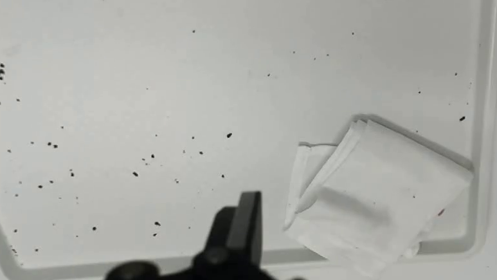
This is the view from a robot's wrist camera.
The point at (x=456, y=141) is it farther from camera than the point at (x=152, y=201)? no
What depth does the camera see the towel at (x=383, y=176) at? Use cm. 54.9 cm
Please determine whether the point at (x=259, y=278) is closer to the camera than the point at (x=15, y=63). yes
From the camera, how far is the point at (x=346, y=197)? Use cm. 56.2 cm
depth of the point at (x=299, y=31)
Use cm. 50.2 cm
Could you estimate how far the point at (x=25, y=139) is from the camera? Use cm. 59.5 cm
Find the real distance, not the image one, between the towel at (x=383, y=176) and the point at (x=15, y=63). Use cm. 43.4 cm
